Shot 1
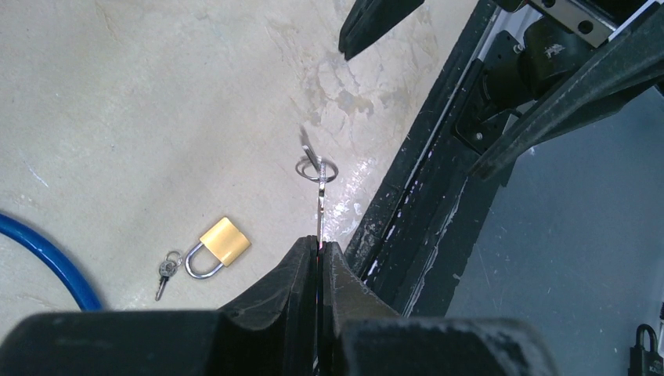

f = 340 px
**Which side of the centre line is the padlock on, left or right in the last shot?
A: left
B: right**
A: left

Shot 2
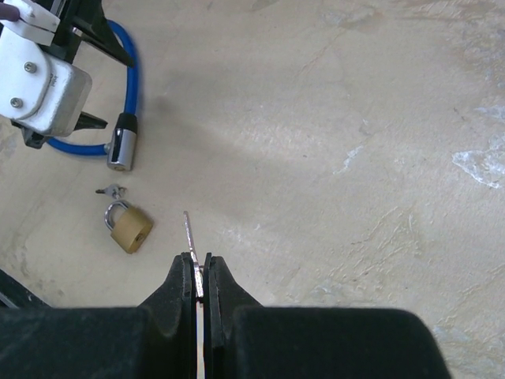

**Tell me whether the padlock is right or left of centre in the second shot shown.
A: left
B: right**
A: left

